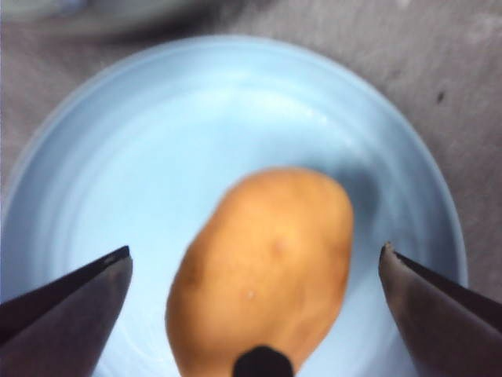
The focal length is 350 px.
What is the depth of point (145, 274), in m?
0.171
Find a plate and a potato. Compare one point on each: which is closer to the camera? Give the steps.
Plate: at (158, 141), depth ≈ 17.8 cm
Potato: at (267, 268), depth ≈ 11.1 cm
Depths: 11.1 < 17.8
Closer: potato
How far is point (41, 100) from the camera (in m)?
0.197
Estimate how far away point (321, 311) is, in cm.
11.3
